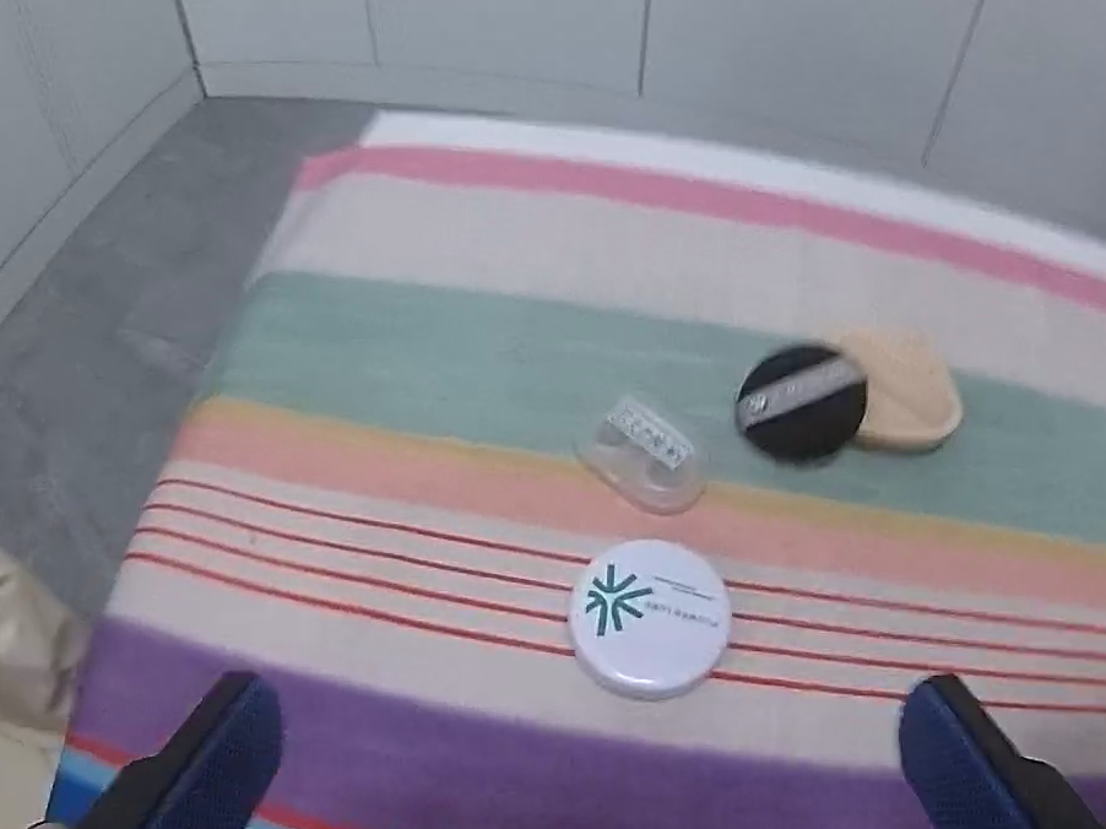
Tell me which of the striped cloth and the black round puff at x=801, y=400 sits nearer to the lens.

striped cloth

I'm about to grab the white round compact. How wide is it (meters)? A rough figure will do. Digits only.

0.06

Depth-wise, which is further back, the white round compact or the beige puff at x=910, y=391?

beige puff

